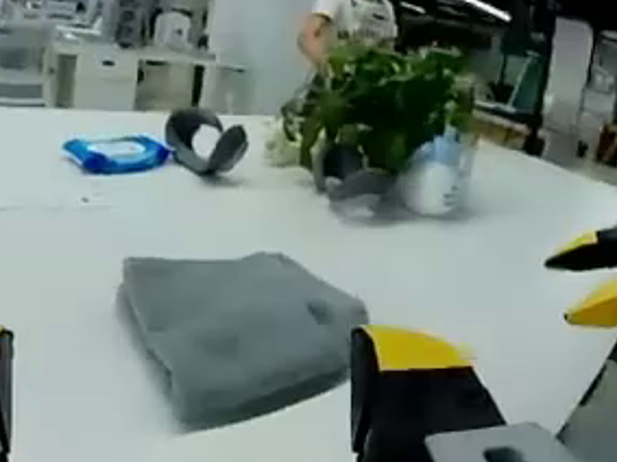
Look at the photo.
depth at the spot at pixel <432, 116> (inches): 31.5
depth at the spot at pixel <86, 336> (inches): 13.9
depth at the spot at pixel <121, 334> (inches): 14.6
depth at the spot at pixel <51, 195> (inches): 22.8
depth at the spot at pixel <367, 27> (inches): 67.6
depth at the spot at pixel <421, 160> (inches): 31.5
